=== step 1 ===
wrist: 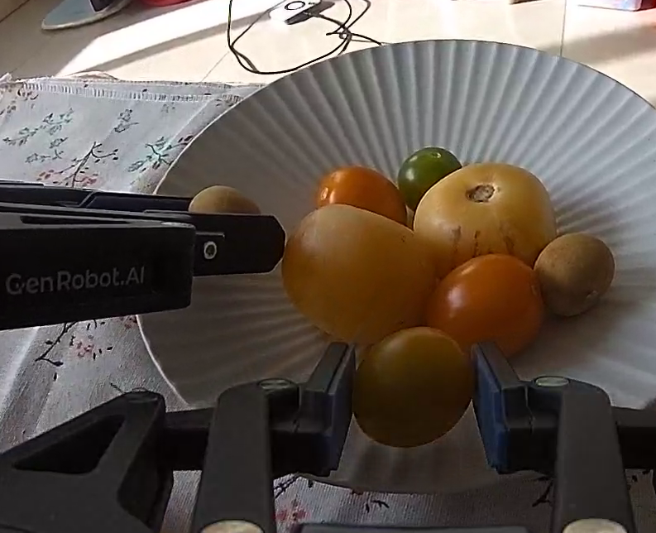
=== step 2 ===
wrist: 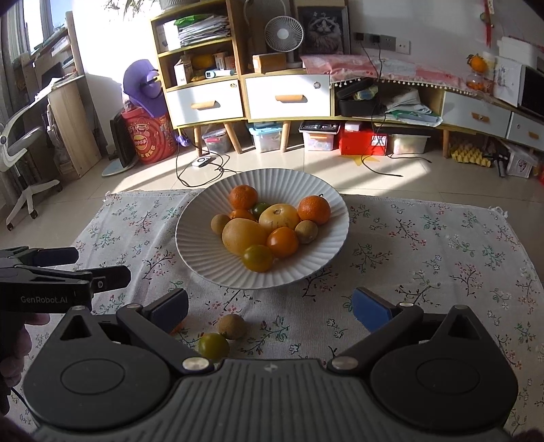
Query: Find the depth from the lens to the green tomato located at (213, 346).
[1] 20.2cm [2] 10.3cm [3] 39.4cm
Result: 1
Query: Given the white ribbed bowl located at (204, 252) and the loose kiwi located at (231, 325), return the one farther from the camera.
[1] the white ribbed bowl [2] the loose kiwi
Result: 1
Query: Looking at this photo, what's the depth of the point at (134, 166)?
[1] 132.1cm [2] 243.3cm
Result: 1
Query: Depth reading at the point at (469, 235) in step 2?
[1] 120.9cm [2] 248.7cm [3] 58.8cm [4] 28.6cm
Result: 4
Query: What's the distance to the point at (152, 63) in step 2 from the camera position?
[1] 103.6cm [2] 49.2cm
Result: 1
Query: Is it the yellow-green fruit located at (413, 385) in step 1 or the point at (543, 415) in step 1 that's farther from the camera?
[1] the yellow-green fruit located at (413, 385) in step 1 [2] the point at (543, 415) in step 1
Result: 1
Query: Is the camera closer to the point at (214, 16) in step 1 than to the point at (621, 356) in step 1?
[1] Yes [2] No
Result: 2
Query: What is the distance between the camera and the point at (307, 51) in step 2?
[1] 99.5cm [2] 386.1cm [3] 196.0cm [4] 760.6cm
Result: 1
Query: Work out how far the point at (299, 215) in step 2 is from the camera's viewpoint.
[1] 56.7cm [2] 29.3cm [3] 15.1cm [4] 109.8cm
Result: 2
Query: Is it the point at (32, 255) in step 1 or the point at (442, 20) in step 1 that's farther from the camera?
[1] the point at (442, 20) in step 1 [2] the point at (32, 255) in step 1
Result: 1
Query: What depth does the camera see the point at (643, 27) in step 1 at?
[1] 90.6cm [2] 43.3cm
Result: 1
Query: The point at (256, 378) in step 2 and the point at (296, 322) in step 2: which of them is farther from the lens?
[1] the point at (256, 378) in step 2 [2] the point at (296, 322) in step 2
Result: 2
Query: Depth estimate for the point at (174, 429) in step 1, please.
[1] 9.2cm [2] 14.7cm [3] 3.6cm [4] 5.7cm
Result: 1
